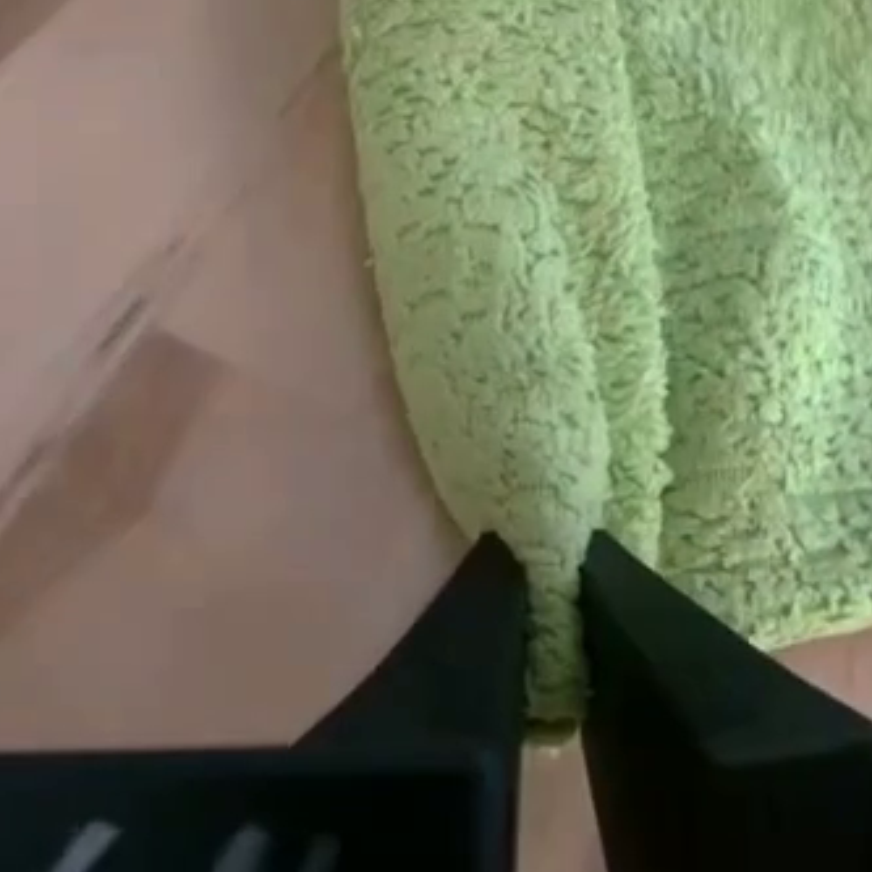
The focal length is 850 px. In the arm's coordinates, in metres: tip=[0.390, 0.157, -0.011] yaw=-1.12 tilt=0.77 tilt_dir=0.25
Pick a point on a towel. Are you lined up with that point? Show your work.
Towel: at (540, 519)
Where the gripper would land if lowered straight down: (545, 572)
Offset right in the picture ≈ -0.003 m
Offset up in the picture ≈ 0.006 m
Picture right, in the arm's axes = (cos(yaw), sin(yaw)) = (cos(-1.12), sin(-1.12)) = (0.436, -0.900)
Picture up, in the arm's axes = (-sin(yaw), cos(yaw)) = (0.900, 0.436)
Move = offset right · picture right + offset up · picture up = -0.003 · (0.436, -0.900) + 0.006 · (0.900, 0.436) = (0.004, 0.005) m
Target = tip + move = (0.390, 0.157) + (0.004, 0.005) = (0.394, 0.162) m
Distance to move = √(0.004² + 0.005²) = 0.006 m
Lined up (within 0.02 m)? 0.006 < 0.02, so yes
